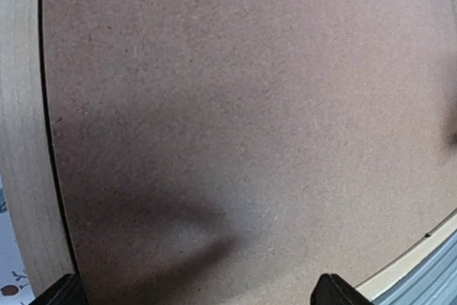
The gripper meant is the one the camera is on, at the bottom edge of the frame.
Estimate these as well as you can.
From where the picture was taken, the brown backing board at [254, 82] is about 12 centimeters away.
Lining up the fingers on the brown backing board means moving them 2 centimeters to the right and 6 centimeters up.
